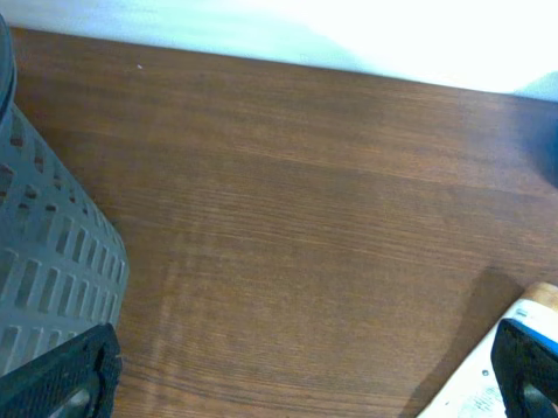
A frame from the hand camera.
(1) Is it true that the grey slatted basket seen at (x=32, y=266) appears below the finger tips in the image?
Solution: No.
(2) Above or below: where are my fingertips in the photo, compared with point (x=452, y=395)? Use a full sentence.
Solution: In the photo, the fingertips are above point (x=452, y=395).
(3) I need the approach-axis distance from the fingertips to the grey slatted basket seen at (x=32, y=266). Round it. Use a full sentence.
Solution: Moving straight along its axis, the tool tip reaches the level of the grey slatted basket seen at (x=32, y=266) after 0.11 m.
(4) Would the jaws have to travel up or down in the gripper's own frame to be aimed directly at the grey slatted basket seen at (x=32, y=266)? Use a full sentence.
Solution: In the end effector's frame, the vertical direction toward the grey slatted basket seen at (x=32, y=266) is down.
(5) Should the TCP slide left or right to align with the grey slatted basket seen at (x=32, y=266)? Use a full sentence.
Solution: Measured against the claw, the grey slatted basket seen at (x=32, y=266) lies left.
